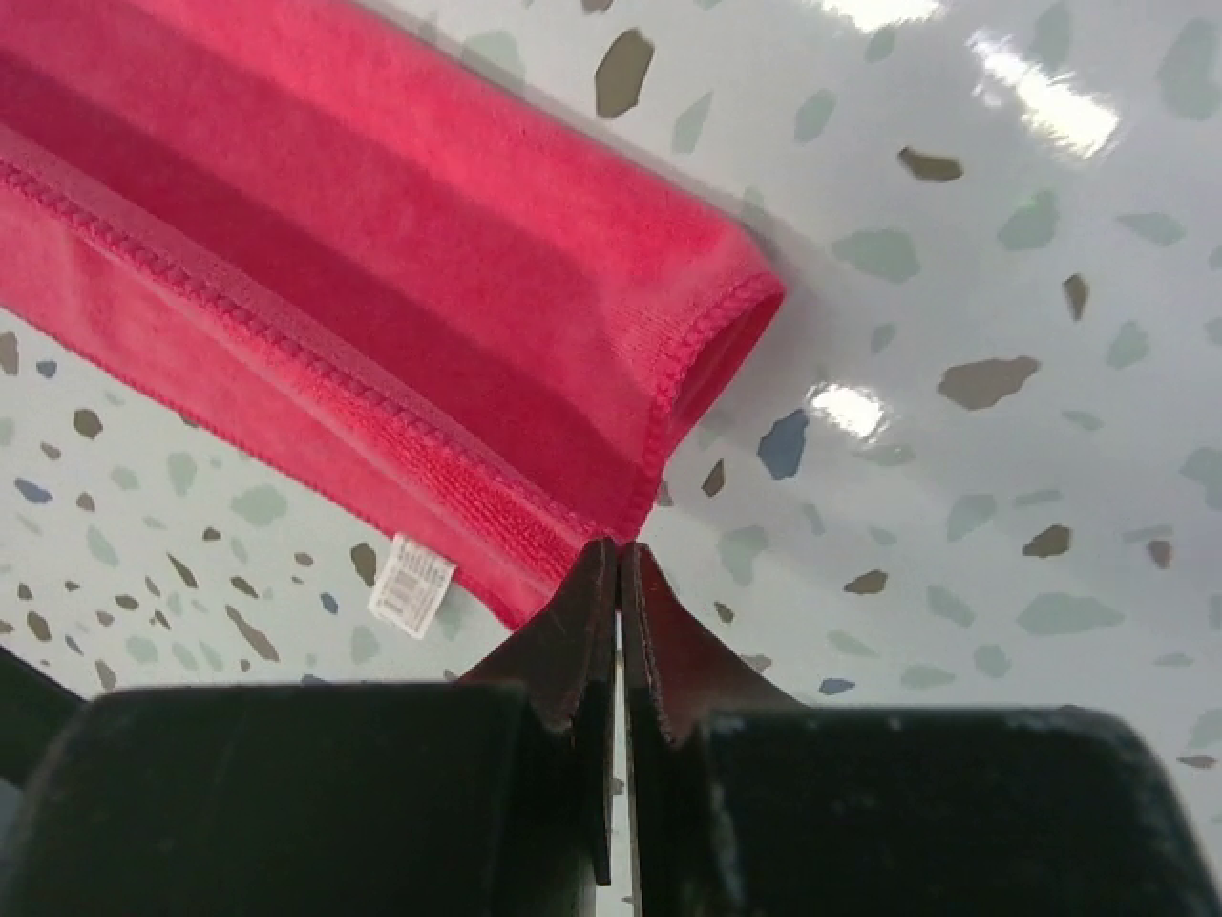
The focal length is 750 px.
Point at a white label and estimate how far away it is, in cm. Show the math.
Position in the image: (413, 581)
Opposite edges: (380, 573), (440, 603)
Size in the image = sqrt((440 - 380)**2 + (603 - 573)**2) = 67 px
Actual size ~ 2.5 cm
Depth = focal length * actual size / size in the image = 750 * 2.5 / 67 = 28.0 cm
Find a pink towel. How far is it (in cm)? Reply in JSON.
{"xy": [440, 306], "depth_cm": 19.8}
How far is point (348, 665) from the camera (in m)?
0.31
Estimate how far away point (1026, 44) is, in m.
0.15
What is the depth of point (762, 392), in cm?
20.5
